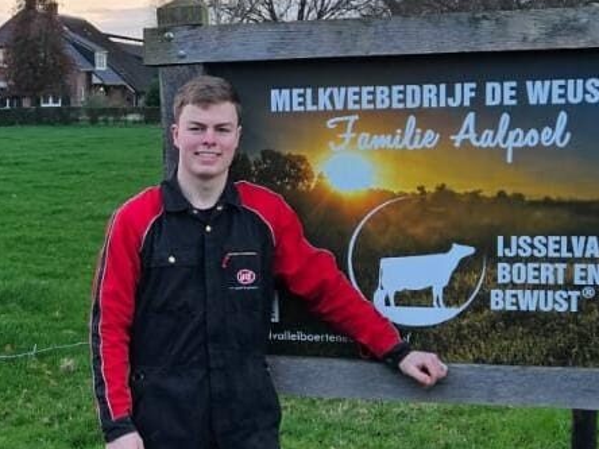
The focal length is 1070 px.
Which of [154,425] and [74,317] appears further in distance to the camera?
[74,317]

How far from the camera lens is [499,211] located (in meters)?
3.38

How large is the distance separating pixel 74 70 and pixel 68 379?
239 feet

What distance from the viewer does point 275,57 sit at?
3.57 metres

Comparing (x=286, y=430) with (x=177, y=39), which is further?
(x=286, y=430)

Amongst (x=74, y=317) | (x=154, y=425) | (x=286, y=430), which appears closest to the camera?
(x=154, y=425)

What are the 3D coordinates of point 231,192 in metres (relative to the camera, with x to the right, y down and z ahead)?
(-0.21, -0.10, 3.44)

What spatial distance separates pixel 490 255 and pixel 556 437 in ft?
10.8

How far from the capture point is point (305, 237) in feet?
11.8

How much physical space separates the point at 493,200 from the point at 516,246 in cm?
16

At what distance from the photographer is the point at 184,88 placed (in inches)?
138

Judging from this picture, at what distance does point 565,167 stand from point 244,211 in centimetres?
102

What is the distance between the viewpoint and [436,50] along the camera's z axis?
11.0 ft

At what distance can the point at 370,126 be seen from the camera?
3.51 metres

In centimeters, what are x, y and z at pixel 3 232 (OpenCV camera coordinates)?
(-423, 12, 1588)

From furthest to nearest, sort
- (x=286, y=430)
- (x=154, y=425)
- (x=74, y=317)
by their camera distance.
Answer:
1. (x=74, y=317)
2. (x=286, y=430)
3. (x=154, y=425)

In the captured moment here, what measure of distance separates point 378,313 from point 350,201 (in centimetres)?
38

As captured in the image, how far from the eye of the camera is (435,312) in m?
3.48

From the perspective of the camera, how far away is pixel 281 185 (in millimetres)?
3643

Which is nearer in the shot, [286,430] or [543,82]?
[543,82]

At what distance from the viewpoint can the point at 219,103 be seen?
11.1ft

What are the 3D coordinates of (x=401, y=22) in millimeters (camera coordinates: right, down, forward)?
(323, -641, 3393)

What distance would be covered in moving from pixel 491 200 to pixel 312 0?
3500 centimetres
